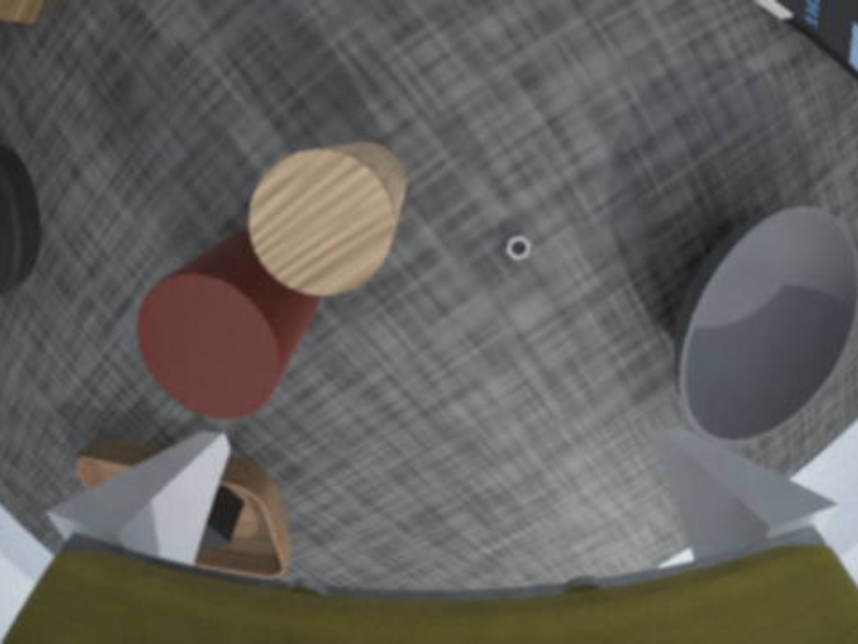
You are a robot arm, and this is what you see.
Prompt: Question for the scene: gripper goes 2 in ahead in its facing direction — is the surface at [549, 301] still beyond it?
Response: Yep.

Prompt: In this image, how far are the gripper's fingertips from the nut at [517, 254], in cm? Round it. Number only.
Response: 11

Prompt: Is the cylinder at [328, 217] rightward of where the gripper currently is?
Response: Nope.

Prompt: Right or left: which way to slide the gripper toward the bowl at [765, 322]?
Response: right

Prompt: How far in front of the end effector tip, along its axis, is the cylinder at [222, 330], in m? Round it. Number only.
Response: 0.04

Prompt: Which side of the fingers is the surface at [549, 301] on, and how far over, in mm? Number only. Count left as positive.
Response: -51

